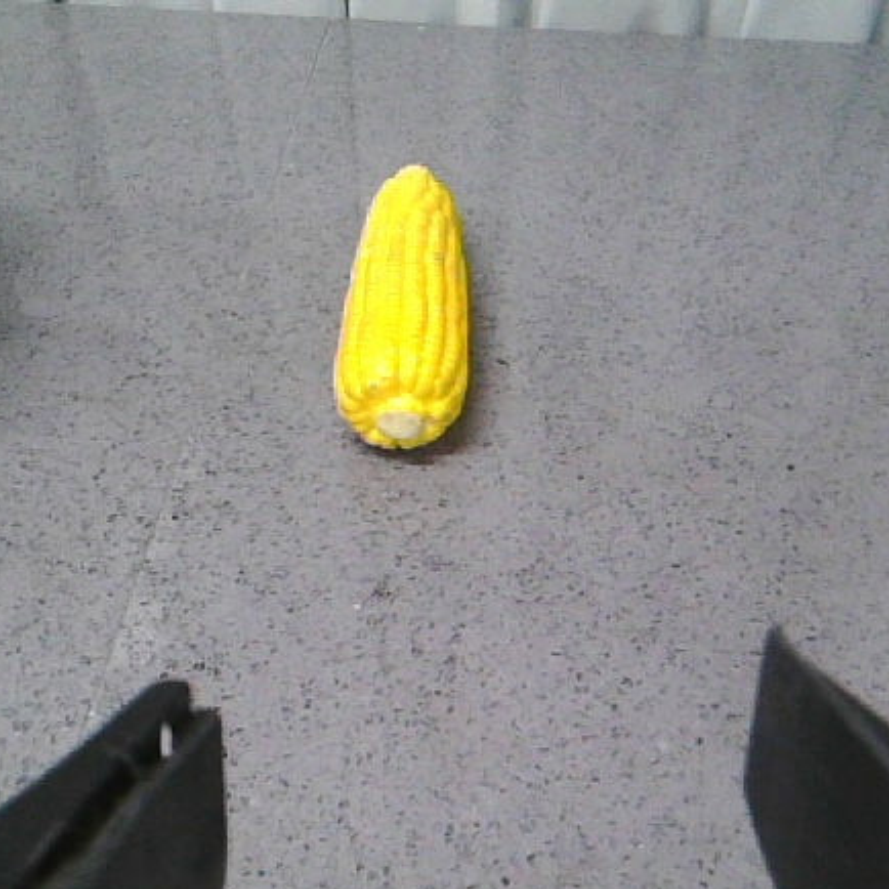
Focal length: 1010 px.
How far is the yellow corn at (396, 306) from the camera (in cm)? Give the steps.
True size ≈ 4.9 cm
Opposite edges: (345, 306), (468, 306)
Apparent size = 468 − 345 = 123 px
Depth = focal length × true size / apparent size = 1010 × 4.9 / 123 = 40.2 cm
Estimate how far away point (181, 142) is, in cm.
56.5
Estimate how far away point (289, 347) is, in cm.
44.1
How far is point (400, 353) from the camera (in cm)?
37.3
